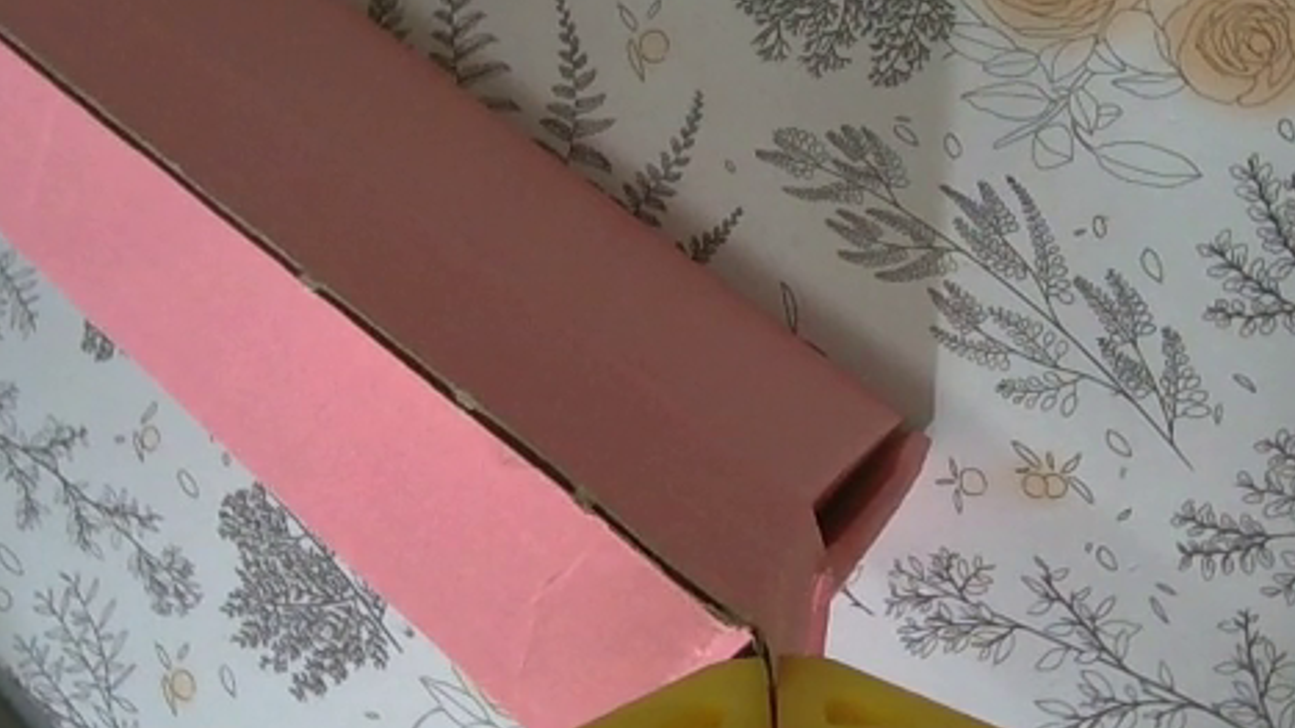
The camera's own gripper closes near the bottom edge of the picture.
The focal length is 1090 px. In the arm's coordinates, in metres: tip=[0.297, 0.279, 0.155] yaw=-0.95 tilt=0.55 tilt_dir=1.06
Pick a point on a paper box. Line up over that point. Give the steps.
Paper box: at (593, 471)
Spot straight below the gripper: (930, 505)
Gap right in the picture ≈ -0.022 m
Gap up in the picture ≈ 0.019 m
Picture right, in the arm's axes = (cos(yaw), sin(yaw)) = (cos(-0.95), sin(-0.95)) = (0.582, -0.813)
Picture up, in the arm's axes = (-sin(yaw), cos(yaw)) = (0.813, 0.582)
Move = gap right × picture right + gap up × picture up = -0.022 × (0.582, -0.813) + 0.019 × (0.813, 0.582) = (0.003, 0.029) m
New position = tip + move = (0.297, 0.279) + (0.003, 0.029) = (0.300, 0.308) m
Distance to move = √(0.003² + 0.029²) = 0.029 m
Already lined up (within 0.02 m)? 0.029 ≥ 0.02, so no
